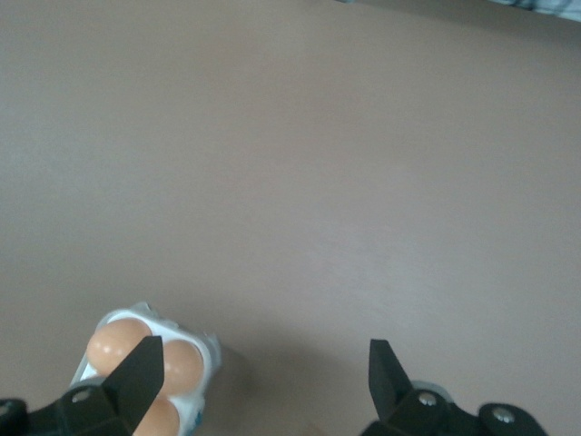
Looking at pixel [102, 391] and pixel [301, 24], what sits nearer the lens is pixel [102, 391].
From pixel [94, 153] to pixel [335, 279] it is 27.5 cm.
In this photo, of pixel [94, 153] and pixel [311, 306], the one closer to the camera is pixel [311, 306].
